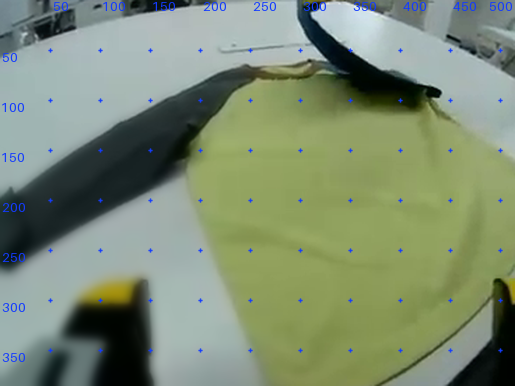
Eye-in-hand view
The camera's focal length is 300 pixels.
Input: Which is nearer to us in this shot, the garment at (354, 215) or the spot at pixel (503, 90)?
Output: The garment at (354, 215)
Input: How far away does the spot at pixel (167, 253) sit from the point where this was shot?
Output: 21.3 centimeters
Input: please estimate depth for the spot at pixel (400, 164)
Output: 27.6 centimeters
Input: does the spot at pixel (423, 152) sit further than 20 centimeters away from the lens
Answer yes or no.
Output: Yes
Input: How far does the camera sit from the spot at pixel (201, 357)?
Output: 15.7 centimeters
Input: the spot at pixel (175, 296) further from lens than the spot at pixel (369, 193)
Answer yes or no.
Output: No
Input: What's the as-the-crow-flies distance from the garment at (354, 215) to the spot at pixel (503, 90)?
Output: 56.3 centimeters
